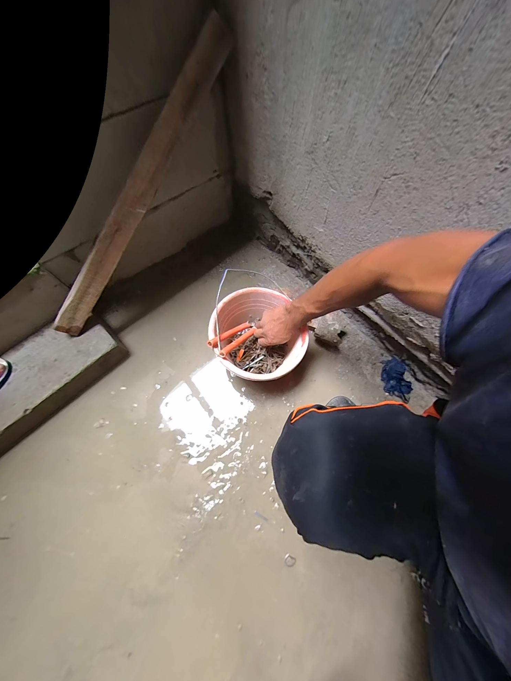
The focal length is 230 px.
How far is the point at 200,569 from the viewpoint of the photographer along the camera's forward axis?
0.51 metres

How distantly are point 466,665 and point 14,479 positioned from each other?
917 mm

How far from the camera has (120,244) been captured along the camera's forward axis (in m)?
0.57

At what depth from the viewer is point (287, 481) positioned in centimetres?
24.5

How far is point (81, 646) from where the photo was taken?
0.46m

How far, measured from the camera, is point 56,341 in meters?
0.64

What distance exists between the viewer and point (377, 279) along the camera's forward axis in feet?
1.08

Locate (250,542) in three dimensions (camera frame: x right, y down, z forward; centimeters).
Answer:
(-1.2, 46.3, 53.2)

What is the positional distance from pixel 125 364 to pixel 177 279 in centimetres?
32.8

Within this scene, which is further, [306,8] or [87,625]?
[87,625]

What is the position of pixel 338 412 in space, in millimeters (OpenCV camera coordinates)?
(106, 93, 296)

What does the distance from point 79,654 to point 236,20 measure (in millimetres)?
1237

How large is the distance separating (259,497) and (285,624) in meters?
0.23

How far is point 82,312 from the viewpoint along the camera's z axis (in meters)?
0.62

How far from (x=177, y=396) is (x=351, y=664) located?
660mm

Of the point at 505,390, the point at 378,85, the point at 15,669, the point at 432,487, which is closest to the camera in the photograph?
the point at 505,390

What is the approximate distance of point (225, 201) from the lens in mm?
771

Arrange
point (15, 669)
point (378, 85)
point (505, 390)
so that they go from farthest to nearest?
point (15, 669), point (378, 85), point (505, 390)

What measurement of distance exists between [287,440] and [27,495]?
72.1 centimetres

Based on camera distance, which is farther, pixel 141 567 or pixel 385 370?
pixel 385 370

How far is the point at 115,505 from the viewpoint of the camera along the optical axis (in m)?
0.56

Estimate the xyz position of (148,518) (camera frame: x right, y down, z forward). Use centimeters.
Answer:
(-25.0, 41.6, 54.4)

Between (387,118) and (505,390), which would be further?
(387,118)
